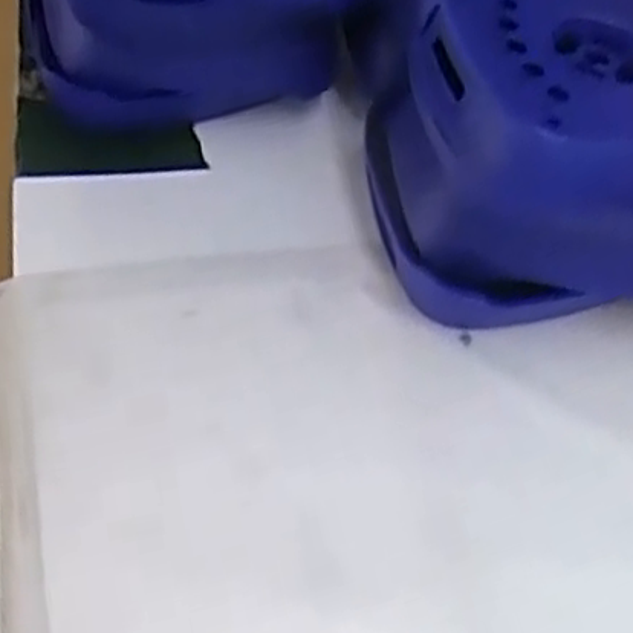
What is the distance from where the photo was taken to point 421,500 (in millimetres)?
489

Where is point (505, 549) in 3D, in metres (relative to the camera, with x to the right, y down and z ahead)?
(0.087, 0.107, 0.476)

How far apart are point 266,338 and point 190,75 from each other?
0.563 ft

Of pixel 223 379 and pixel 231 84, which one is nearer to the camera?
pixel 223 379

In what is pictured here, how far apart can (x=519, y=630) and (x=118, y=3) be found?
0.38m

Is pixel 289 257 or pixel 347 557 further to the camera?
pixel 289 257

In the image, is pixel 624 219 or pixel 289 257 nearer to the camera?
pixel 624 219

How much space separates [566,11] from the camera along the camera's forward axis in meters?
0.55

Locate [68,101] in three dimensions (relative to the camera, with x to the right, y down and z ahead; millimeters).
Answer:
(-154, -133, 625)

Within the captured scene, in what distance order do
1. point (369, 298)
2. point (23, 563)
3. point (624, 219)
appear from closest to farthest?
point (23, 563) < point (624, 219) < point (369, 298)

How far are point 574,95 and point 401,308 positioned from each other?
0.15 meters

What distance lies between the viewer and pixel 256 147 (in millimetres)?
641

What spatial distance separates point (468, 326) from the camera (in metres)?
0.57

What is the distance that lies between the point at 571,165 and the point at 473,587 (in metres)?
0.20

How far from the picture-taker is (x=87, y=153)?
0.62 m

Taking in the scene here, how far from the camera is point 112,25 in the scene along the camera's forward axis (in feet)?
1.88

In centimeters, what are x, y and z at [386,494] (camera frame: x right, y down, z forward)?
(3.3, 8.4, 49.0)

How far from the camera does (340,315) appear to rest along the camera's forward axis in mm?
560

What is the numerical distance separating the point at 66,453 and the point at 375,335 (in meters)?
0.17

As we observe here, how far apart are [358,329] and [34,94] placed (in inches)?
10.45

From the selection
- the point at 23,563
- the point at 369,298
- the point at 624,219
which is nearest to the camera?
the point at 23,563

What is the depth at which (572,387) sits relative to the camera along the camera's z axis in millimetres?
537

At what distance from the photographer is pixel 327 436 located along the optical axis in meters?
0.51
